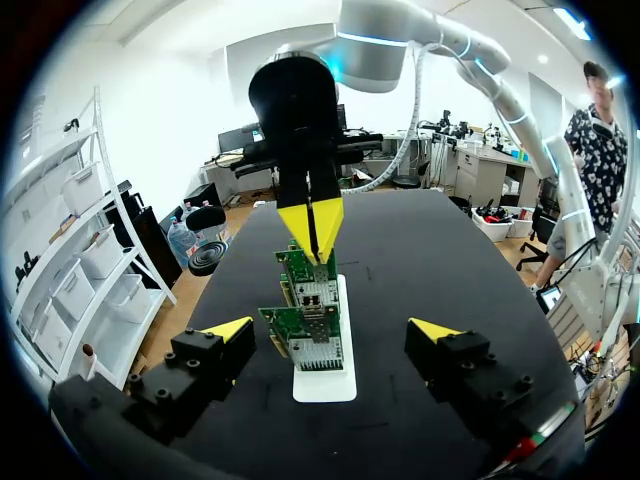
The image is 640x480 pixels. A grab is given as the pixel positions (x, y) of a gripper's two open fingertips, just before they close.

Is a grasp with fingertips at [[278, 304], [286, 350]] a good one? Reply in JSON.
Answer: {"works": true}

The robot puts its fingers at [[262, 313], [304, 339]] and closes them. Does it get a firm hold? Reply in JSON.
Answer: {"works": false, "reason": "slips"}

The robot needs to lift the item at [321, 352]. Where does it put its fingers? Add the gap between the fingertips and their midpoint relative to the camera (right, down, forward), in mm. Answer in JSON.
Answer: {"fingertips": [[256, 325], [352, 323]], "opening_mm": 87, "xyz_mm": [-24, 71, 173]}

